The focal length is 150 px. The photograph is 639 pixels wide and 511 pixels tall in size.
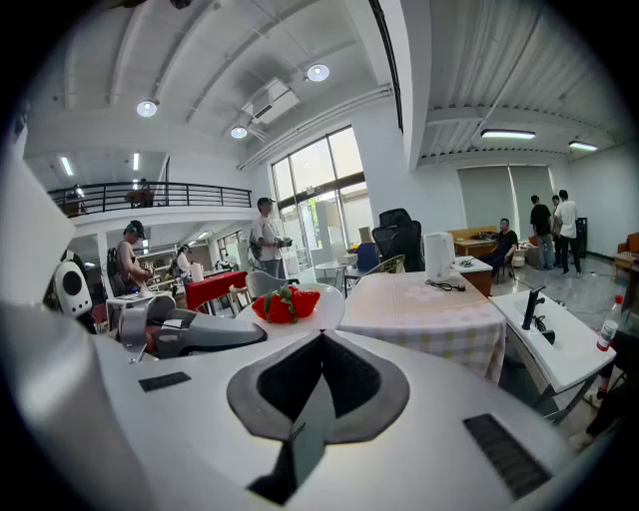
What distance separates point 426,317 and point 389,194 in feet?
13.370

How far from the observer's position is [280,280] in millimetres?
1518

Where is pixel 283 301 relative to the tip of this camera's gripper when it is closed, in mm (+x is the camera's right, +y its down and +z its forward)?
(-39, 3, 69)

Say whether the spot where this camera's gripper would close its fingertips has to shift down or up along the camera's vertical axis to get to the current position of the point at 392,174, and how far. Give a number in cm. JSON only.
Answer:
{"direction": "up", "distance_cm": 227.7}

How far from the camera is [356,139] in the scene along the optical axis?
12.575ft

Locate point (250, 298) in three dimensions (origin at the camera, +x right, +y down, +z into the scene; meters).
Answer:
(-0.596, 0.361, 1.169)

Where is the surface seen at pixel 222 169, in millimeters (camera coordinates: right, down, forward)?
(-3798, -3329, 4694)

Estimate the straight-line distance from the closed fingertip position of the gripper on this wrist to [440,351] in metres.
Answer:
0.544

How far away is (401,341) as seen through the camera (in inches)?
16.88

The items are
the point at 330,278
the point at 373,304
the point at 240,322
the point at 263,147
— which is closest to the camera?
the point at 240,322

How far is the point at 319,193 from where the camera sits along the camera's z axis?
4.944 metres

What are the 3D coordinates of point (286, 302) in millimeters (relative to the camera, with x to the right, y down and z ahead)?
(-42, 57, 174)

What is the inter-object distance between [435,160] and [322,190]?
137.99 inches

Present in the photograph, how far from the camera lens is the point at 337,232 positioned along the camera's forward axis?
4.210 m

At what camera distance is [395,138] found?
10.833 feet

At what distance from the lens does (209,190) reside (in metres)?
4.359

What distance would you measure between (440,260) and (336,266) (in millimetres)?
1045

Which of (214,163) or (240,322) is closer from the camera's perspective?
(240,322)

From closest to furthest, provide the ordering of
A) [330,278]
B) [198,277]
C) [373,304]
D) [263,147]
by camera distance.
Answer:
[373,304]
[198,277]
[330,278]
[263,147]

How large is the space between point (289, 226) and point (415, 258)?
493.6 cm

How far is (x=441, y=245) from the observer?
0.663m

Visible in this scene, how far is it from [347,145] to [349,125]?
2.574 ft

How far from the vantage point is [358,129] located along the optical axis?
12.231ft

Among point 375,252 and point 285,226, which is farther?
point 285,226

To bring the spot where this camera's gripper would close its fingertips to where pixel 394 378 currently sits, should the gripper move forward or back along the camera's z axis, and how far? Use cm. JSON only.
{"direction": "back", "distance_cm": 5.8}

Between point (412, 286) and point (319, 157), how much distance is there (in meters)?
5.490

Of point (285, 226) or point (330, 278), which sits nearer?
point (330, 278)
